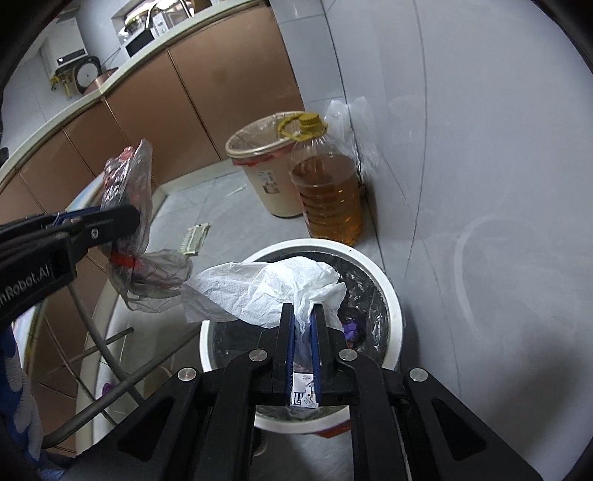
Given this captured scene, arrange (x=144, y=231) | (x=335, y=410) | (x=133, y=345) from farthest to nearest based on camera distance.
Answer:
(x=133, y=345), (x=335, y=410), (x=144, y=231)

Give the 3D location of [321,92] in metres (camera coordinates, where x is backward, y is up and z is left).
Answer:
(-0.605, 0.515, -0.062)

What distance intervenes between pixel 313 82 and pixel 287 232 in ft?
1.65

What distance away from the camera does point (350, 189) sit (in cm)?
48.9

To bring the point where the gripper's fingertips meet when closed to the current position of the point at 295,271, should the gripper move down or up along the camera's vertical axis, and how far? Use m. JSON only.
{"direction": "up", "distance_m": 0.026}

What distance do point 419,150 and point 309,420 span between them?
0.28 meters

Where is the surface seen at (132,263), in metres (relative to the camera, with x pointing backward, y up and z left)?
(-0.115, -0.007, 0.106)

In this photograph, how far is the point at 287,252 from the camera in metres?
0.33

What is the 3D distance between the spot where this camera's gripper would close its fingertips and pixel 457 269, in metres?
0.12

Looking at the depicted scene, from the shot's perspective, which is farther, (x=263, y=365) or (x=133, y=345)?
(x=133, y=345)

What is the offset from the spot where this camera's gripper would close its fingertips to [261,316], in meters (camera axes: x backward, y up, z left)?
(-0.005, -0.003, 0.025)

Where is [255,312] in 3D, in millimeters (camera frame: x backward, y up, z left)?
(-135, -37, 28)

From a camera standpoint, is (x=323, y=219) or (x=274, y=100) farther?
(x=274, y=100)

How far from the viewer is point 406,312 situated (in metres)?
0.34

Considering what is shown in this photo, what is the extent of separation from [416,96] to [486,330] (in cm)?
19.0

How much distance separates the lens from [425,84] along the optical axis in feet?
0.40

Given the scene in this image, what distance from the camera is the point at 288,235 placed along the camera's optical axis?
2.319 feet

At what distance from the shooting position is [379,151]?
36.2 cm

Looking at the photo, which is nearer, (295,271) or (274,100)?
(295,271)

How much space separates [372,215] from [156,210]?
1.11 m

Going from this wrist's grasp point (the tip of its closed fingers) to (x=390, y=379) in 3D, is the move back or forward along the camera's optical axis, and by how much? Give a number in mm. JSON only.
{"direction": "back", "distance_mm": 61}

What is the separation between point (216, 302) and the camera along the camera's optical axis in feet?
0.46

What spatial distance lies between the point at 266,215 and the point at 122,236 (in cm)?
69.6

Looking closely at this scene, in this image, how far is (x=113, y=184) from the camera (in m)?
0.10

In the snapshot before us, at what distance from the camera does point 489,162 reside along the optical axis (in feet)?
0.27

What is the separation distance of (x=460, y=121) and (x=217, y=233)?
0.82 meters

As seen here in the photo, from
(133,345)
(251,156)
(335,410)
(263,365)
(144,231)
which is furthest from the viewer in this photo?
(133,345)
